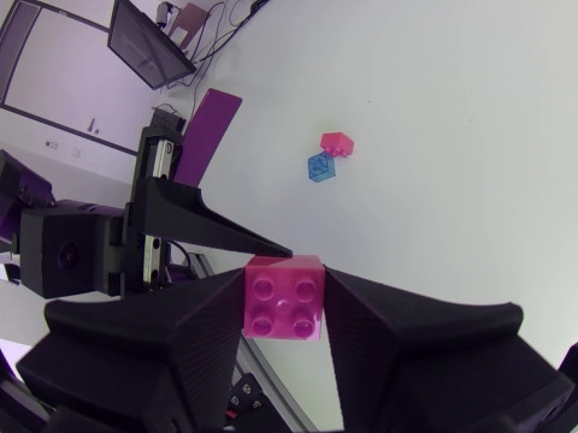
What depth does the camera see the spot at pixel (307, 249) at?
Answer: The spot at pixel (307, 249) sits about 36.8 cm away.
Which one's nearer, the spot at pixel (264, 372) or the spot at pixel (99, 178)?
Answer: The spot at pixel (264, 372), by the look of it.
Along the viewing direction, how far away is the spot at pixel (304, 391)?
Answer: Looks like 31.2 cm.
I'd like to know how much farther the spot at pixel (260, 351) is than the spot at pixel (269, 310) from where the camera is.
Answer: About 27.4 cm.
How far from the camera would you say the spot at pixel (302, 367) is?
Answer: I'd estimate 32.4 cm.
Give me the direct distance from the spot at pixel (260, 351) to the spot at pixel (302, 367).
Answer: ~8.2 cm
